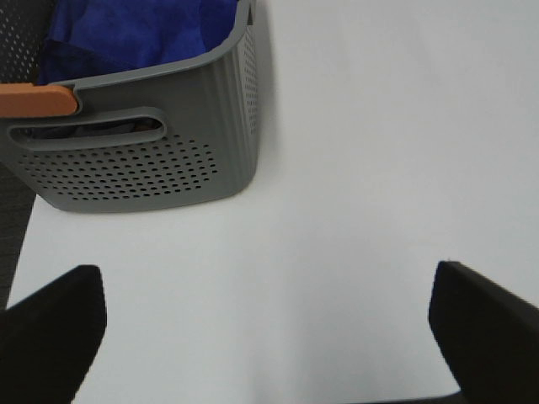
in-plane offset from the gripper's centerline to the towel at x=136, y=29: 14.1 centimetres to the left, then 6.8 centimetres up.
the towel at x=136, y=29 distance along gripper axis: 39.7 centimetres.
